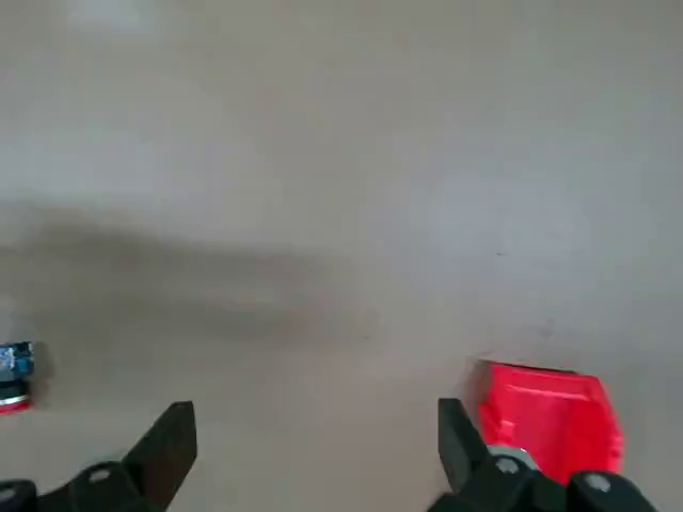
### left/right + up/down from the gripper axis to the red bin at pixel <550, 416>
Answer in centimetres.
right: 23.4 centimetres / down: 15.2 centimetres

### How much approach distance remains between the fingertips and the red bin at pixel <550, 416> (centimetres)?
27.7 centimetres

